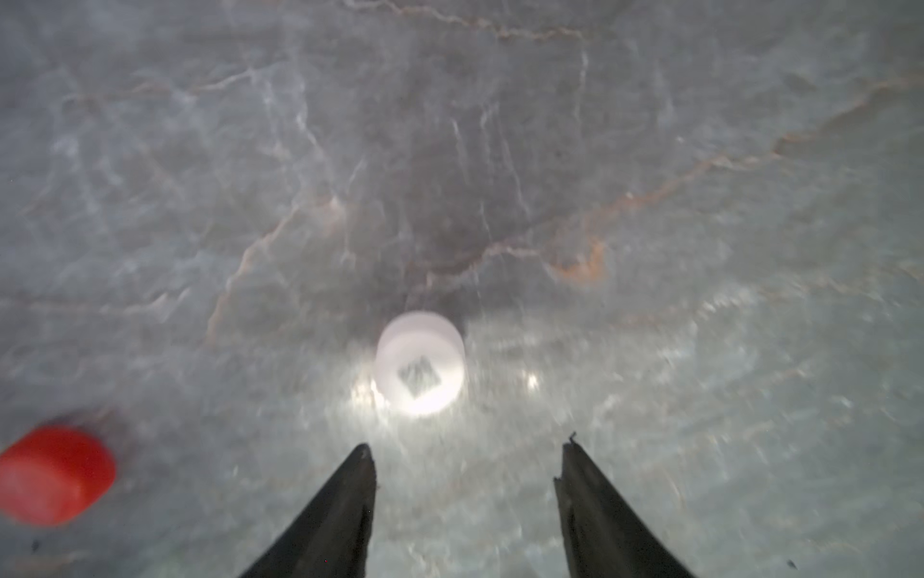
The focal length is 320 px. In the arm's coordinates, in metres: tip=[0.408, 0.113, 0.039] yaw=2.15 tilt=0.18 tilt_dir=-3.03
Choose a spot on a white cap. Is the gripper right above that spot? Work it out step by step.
White cap: pixel (420, 363)
Spot straight below the gripper: (461, 408)
Offset right in the picture ≈ -0.014 m
Offset up in the picture ≈ 0.025 m
Picture right, in the arm's axes = (cos(yaw), sin(yaw)) = (cos(2.15), sin(2.15)) = (-0.547, 0.837)
Picture up, in the arm's axes = (-sin(yaw), cos(yaw)) = (-0.837, -0.547)
Move = offset right × picture right + offset up × picture up = -0.014 × (-0.547, 0.837) + 0.025 × (-0.837, -0.547) = (-0.013, -0.025) m
Goal = tip + move = (0.408, 0.113) + (-0.013, -0.025) = (0.395, 0.088) m
Length of the move = √((-0.013)² + (-0.025)²) = 0.028 m
Lined up (within 0.02 m)? 0.028 ≥ 0.02, so no
